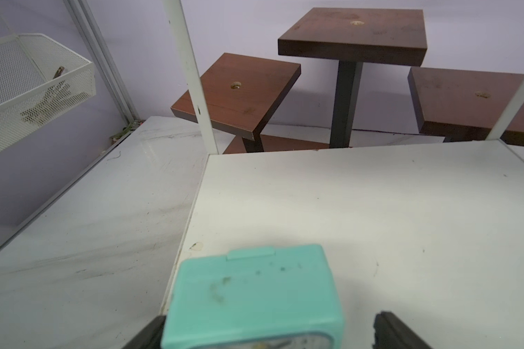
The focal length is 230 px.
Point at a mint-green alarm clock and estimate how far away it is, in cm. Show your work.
Location: (253, 333)
Endpoints: (162, 335), (341, 311)
Apparent size = √((341 - 162)² + (335 - 311)²) = 181 px
Real size ≈ 5.8 cm
Distance = focal length × real size / apparent size = 230 × 5.8 / 181 = 7.4 cm
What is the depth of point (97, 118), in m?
0.600
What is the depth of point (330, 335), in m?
0.077
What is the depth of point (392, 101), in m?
0.491
